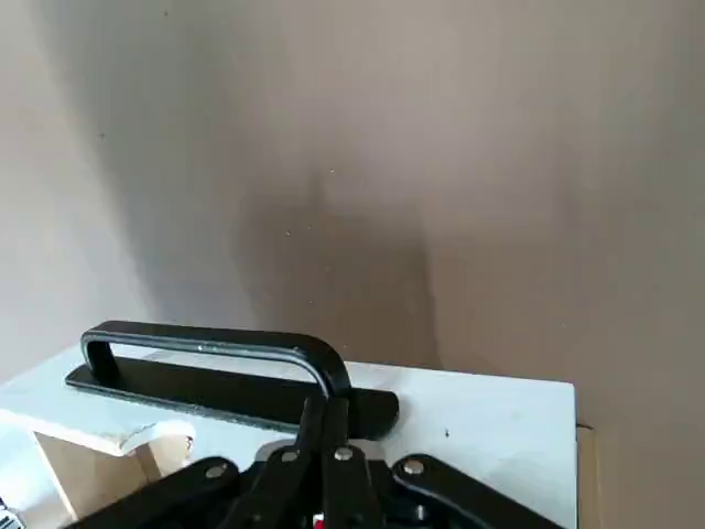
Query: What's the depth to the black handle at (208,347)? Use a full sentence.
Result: Relative to the camera, the black handle at (208,347) sits at a depth of 19.0 cm.
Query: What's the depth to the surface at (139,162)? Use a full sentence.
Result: Relative to the camera, the surface at (139,162) sits at a depth of 38.5 cm.
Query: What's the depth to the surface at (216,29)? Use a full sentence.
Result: Relative to the camera, the surface at (216,29) sits at a depth of 29.8 cm.
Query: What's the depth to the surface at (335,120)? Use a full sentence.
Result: Relative to the camera, the surface at (335,120) sits at a depth of 28.7 cm.
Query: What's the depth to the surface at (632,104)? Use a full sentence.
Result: Relative to the camera, the surface at (632,104) sits at a depth of 21.4 cm.
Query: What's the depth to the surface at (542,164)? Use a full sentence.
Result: Relative to the camera, the surface at (542,164) sits at a depth of 24.3 cm.
